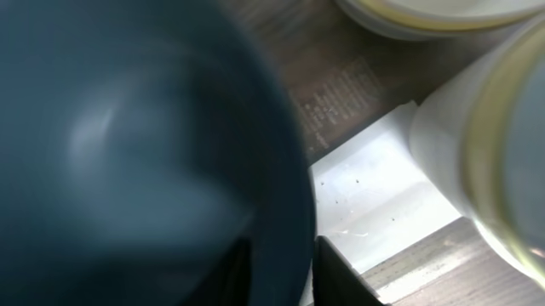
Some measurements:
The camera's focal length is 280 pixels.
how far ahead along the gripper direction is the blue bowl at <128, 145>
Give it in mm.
79mm
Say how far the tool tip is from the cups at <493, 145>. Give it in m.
0.072m
